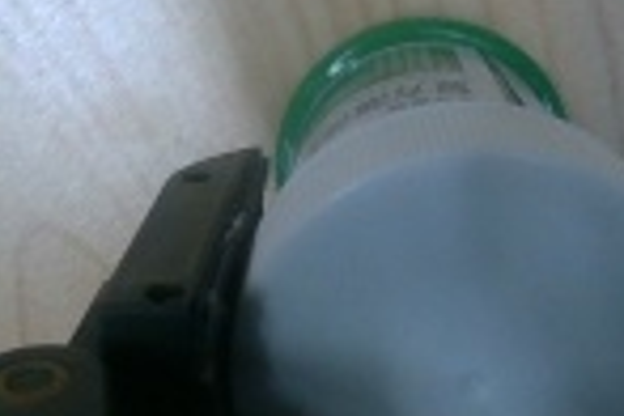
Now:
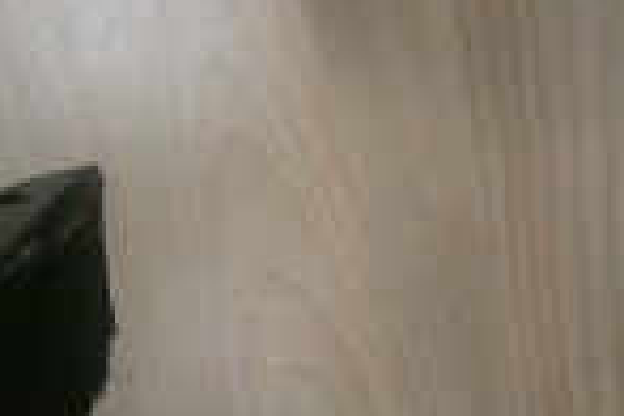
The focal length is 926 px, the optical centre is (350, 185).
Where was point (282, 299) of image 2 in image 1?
[55, 255]
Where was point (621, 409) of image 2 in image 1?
hidden
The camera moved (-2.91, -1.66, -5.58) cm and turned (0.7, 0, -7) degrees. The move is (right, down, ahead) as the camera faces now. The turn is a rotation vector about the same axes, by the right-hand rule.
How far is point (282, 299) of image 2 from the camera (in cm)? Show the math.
In image 1: (55, 255)
Lens distortion: small
Without the rotation = (55, 255) rotated by (-0.7, 0, 7) degrees = (48, 230)
Parallax in x = 48 − 282 = -234 px
Pixels from centre = 48 − 350 = -302 px
Depth = (focal length × move right − pixels from centre × move ahead) ÷ parallax = (926 × (-2.91) − (-302) × (-5.58)) ÷ (-234) = (-2694.66 − 1685.16) ÷ (-234) = -4379.82 ÷ (-234) = 18.7 cm
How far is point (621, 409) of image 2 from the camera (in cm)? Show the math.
In image 1: hidden, so can't triangulate
Depth ≈ 19.6 cm
